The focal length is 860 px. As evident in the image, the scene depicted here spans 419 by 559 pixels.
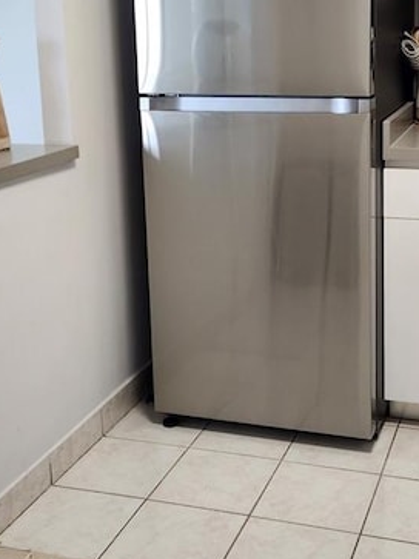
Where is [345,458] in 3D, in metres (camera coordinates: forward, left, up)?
(2.54, -0.40, -0.51)

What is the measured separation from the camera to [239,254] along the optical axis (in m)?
2.54

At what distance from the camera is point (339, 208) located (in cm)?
238

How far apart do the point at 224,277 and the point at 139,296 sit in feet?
1.46

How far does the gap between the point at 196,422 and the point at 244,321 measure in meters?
0.43

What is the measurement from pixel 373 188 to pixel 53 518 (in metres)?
1.22

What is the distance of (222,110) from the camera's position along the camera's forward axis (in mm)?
2424

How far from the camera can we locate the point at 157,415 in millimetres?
2880

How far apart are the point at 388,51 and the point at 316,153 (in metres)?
0.39

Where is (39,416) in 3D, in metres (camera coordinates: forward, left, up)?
(2.43, 0.46, -0.36)

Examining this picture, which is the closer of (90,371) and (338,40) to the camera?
(338,40)

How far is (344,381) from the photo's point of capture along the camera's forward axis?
8.29 feet

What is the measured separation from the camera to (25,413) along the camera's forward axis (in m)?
2.37

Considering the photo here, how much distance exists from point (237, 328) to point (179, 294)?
211 millimetres

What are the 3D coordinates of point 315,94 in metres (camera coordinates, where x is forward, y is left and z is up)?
(2.30, -0.29, 0.51)

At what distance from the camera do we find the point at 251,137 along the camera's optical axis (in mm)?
2412

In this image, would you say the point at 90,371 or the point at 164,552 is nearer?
the point at 164,552

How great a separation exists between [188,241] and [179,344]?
0.33 m

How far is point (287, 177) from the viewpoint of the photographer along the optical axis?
7.90 ft

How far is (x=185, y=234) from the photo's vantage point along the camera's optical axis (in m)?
2.60
